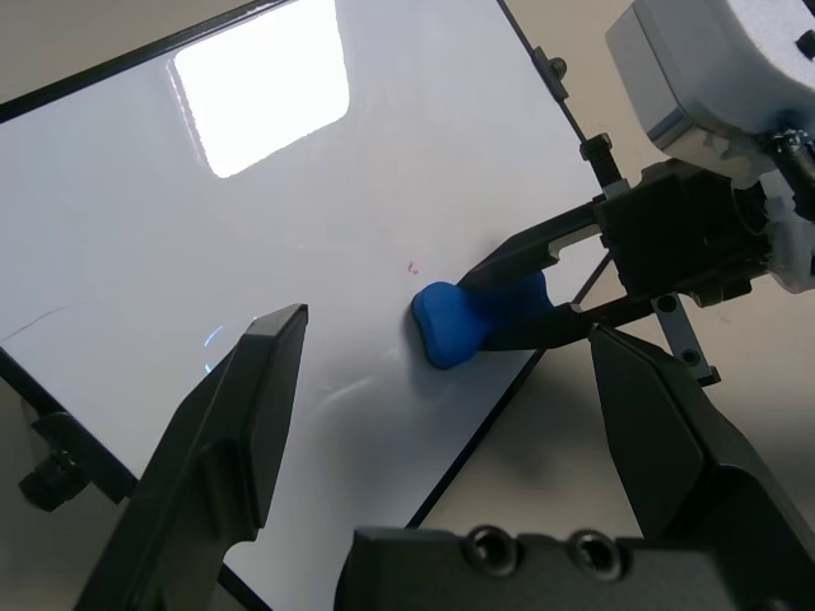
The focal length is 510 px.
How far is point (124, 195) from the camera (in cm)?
18.3
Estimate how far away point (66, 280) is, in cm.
16.7
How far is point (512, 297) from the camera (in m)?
0.251
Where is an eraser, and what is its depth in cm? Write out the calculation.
Location: (448, 326)
Opposite edges: (420, 333), (546, 290)
Span in pixels = √((546 - 420)² + (333 - 290)²) = 133 px
Actual span ≈ 6.8 cm
Distance = focal length · actual span / span in pixels = 510 · 6.8 / 133 = 26.1 cm
